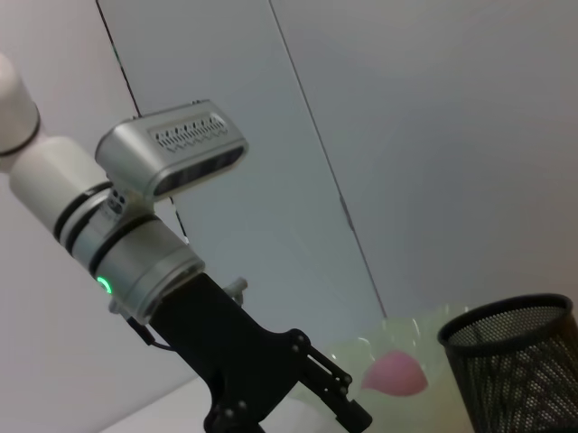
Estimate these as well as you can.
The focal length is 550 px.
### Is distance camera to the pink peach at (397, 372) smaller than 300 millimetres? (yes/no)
no

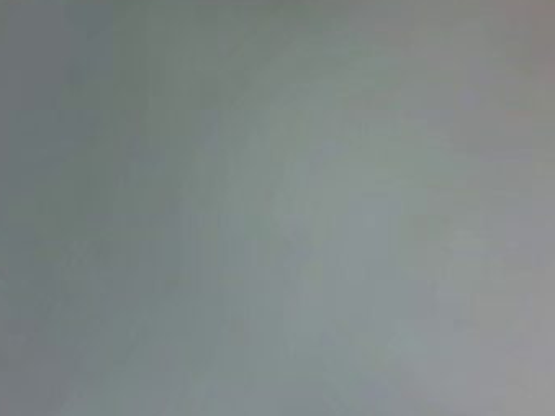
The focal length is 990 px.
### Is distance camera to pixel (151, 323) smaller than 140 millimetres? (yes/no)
no

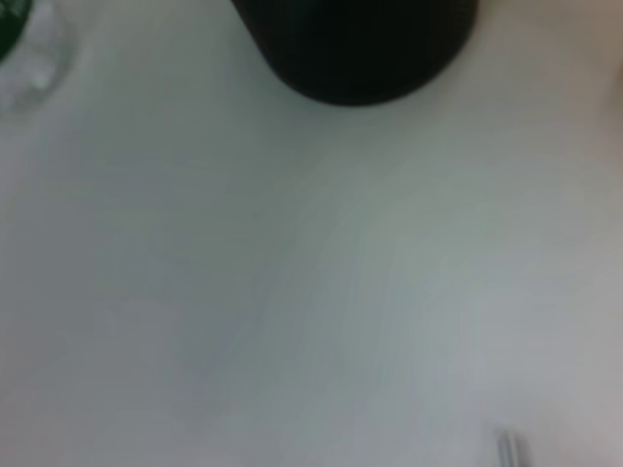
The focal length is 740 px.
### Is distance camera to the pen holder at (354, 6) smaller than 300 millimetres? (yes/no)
yes

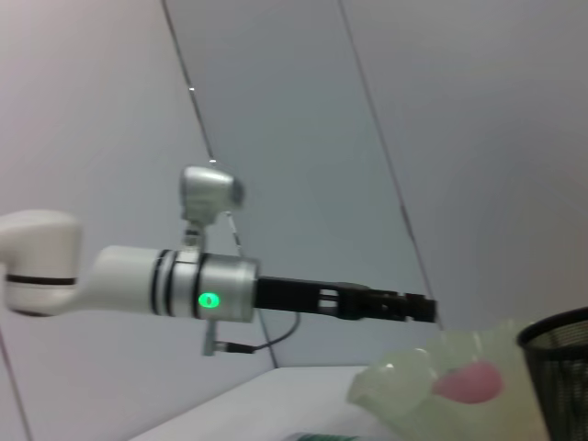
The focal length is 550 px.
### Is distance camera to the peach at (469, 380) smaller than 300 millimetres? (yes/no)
no

